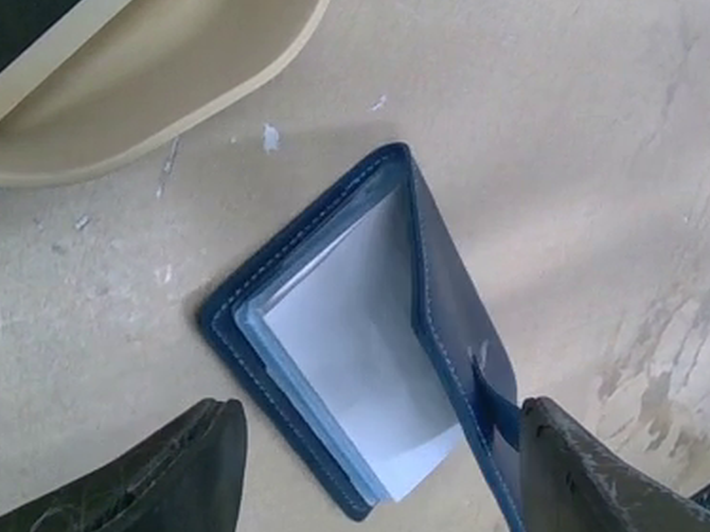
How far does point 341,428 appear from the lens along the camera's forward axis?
0.250 m

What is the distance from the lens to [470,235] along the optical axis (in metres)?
0.278

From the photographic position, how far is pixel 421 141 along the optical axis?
251 millimetres

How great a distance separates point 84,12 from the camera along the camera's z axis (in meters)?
0.161

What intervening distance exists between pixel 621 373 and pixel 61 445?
25.2 centimetres

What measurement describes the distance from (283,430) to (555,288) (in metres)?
0.130

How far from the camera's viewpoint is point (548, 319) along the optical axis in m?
0.319

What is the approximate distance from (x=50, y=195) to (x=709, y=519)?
0.155m

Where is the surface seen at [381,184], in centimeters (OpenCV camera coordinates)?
(0.8, -2.4, 23.9)

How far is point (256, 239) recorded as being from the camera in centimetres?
22.6

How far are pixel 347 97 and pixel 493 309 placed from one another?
0.105 meters

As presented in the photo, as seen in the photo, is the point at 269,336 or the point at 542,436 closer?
the point at 542,436

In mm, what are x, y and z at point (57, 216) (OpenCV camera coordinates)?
(-67, -11, 192)

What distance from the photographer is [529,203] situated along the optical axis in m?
0.290

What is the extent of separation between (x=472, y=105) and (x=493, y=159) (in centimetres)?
2.2

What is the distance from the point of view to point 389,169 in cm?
24.1

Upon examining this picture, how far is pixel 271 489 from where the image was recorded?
0.843ft

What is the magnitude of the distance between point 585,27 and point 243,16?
14.7cm

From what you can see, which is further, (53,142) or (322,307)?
(322,307)

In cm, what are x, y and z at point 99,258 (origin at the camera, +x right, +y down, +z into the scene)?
(-6.1, -0.2, 20.1)

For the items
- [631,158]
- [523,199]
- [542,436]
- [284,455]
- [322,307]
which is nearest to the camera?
[542,436]

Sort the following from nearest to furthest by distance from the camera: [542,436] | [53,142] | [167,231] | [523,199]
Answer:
[542,436] → [53,142] → [167,231] → [523,199]

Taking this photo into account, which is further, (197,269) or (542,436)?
(197,269)
